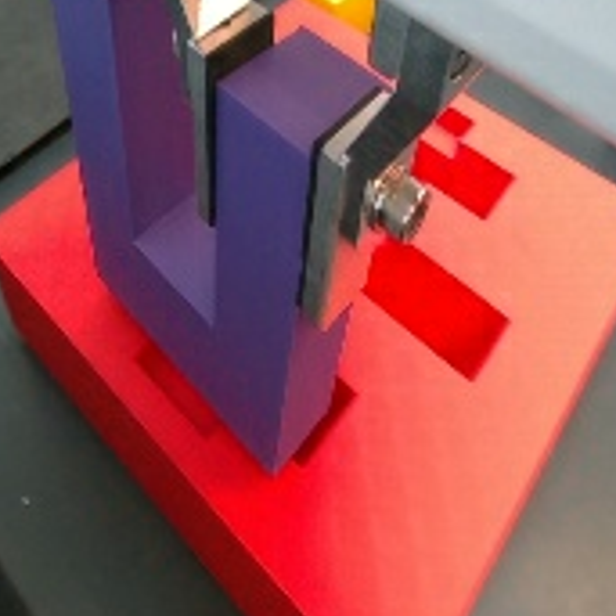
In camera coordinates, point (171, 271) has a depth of 0.183m.
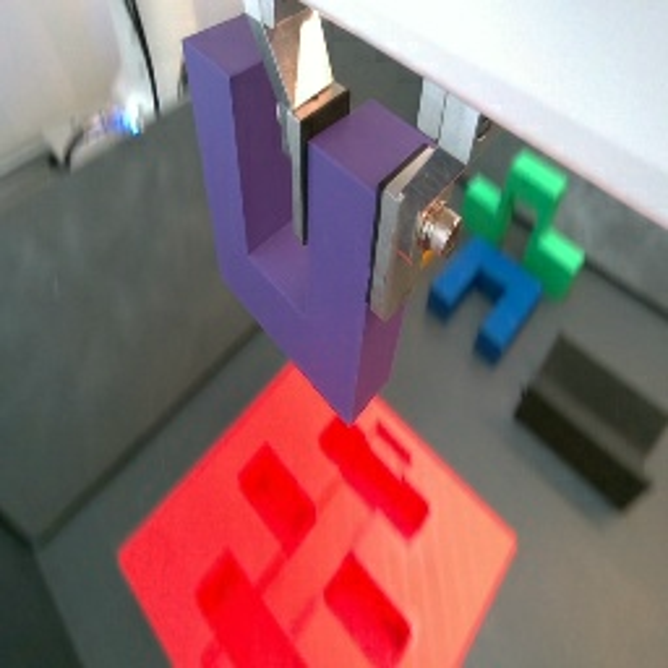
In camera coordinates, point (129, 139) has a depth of 0.411m.
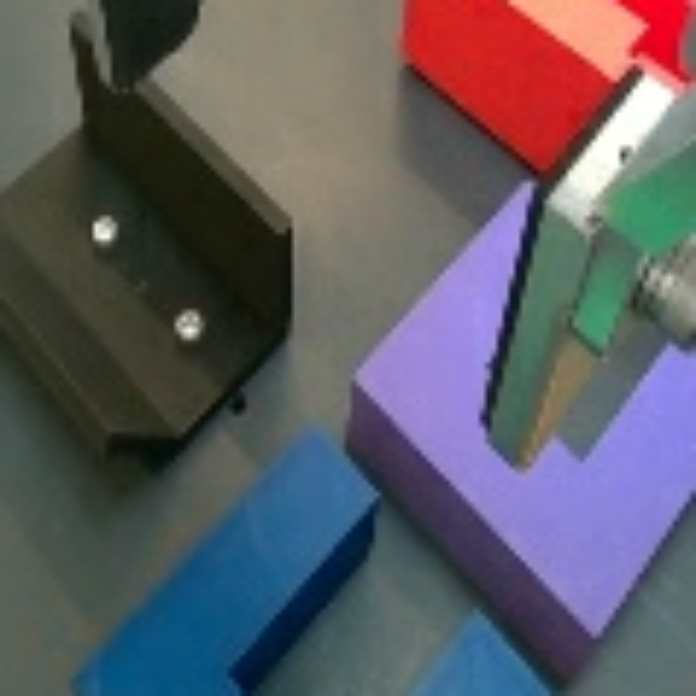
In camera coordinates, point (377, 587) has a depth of 0.311m.
